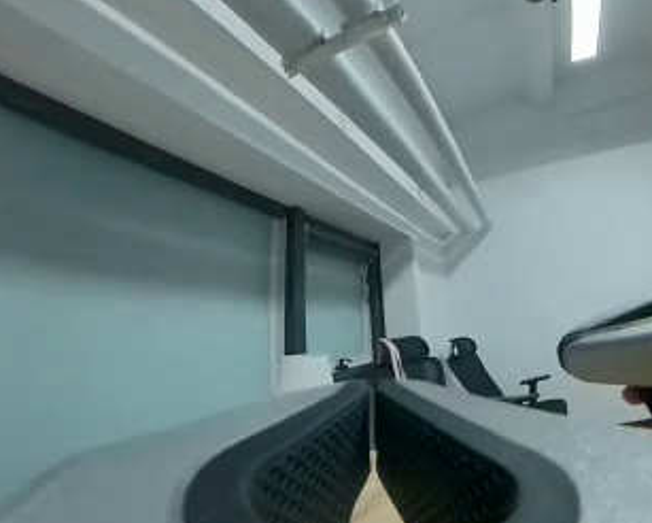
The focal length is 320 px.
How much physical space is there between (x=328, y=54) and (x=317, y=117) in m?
0.376

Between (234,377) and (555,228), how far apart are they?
266.4cm

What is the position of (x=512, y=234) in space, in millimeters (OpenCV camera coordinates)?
(1653, -214, 2550)

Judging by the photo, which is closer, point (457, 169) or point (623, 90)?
point (457, 169)

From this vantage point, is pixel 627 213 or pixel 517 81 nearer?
pixel 627 213

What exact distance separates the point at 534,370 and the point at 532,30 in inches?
108.64

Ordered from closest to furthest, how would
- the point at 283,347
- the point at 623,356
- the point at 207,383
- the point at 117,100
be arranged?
the point at 623,356, the point at 117,100, the point at 207,383, the point at 283,347

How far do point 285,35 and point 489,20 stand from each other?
198.4cm

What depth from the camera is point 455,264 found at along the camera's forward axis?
2827 mm

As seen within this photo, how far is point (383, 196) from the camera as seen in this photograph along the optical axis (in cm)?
189.2

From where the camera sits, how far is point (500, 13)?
1717 mm

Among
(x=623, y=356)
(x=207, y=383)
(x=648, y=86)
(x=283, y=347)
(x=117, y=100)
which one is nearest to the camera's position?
(x=623, y=356)

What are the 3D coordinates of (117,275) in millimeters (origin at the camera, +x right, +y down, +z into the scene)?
(-661, 54, 955)

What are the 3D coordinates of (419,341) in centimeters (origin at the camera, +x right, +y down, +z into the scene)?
(56.5, 50.0, 190.7)

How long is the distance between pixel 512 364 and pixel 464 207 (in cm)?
140.6

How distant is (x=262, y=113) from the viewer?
111.3 centimetres

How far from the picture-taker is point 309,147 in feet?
4.396

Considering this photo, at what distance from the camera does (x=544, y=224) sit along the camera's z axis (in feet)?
7.861

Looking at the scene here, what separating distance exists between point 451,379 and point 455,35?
2622 millimetres

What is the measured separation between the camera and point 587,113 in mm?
2219

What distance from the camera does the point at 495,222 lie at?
2.662 m

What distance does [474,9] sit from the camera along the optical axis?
67.80 inches

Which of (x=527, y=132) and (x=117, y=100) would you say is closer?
(x=117, y=100)
